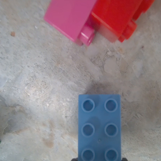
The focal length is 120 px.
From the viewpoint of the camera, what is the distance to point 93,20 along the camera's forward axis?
0.074 meters

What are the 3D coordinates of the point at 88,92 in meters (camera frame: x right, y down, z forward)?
(0.008, 0.011, 0.107)

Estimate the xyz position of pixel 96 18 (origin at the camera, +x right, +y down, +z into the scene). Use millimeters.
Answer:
(10, -31, 68)

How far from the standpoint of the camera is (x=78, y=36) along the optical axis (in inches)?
2.95

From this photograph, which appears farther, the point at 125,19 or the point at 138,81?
the point at 138,81

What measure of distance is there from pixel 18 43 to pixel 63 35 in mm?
37

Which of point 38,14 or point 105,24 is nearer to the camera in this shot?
point 105,24

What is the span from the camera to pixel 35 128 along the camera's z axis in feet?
0.397

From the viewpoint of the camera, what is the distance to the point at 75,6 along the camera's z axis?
6.8cm

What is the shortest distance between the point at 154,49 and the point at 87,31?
60 mm

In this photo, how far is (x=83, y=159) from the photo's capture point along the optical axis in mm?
83

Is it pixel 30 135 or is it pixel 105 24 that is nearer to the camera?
pixel 105 24

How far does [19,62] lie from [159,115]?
134 mm

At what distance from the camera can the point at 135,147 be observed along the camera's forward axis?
11.1cm

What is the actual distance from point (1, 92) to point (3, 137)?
1.78 inches

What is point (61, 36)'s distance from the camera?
0.334ft

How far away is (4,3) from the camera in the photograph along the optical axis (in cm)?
10.3
